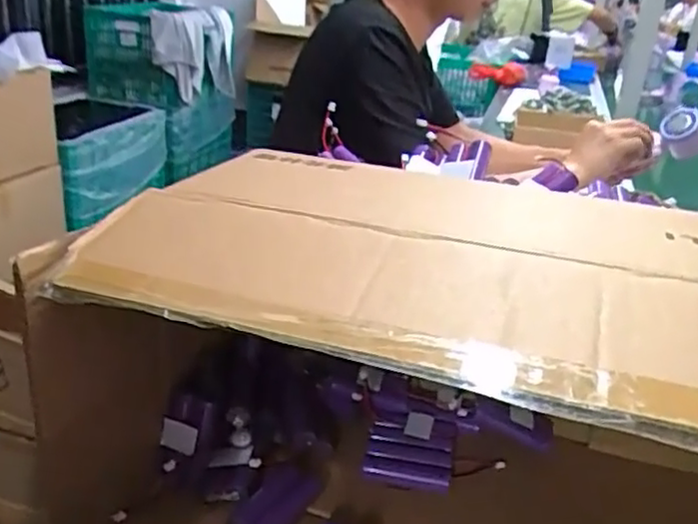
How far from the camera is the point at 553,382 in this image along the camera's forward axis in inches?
10.94

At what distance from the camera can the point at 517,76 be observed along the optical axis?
2.428 m

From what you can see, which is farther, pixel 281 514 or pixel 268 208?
pixel 281 514

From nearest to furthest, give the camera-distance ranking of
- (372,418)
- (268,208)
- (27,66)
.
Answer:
(268,208) < (372,418) < (27,66)

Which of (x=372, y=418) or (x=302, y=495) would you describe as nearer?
(x=302, y=495)

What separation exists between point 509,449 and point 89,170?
214.1cm

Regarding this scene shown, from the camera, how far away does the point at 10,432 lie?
71.7 centimetres

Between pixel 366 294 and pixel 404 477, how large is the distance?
0.231 m

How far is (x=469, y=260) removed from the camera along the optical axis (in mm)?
356

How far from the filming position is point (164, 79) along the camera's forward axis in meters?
2.631

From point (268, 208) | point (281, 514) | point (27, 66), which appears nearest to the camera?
point (268, 208)

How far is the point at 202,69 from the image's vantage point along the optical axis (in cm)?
260.6

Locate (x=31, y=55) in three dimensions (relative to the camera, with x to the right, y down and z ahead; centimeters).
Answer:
(-93.0, -60.4, 197.4)

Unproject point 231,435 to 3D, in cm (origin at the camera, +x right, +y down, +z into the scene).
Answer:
(-8.5, 12.4, 48.3)

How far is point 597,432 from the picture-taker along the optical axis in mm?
563

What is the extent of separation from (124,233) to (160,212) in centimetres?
3.2

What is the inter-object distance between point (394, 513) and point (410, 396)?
0.112 meters

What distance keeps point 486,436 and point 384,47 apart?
0.527 m

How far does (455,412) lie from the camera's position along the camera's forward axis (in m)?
0.554

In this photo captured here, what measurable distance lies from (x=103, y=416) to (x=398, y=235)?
218mm

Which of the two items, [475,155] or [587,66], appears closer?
[475,155]

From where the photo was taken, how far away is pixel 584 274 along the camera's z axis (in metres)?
0.341

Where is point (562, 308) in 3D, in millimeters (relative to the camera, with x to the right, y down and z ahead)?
(103, 22, 324)
